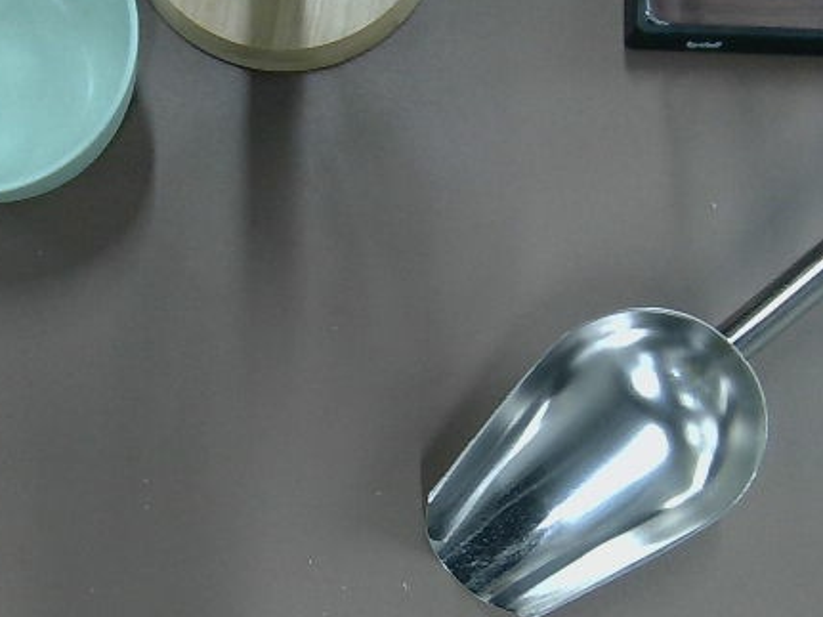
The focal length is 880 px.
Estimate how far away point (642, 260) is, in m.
0.407
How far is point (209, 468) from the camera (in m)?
0.401
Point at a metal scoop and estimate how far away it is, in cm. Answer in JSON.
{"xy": [627, 442], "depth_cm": 37.8}
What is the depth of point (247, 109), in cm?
41.3
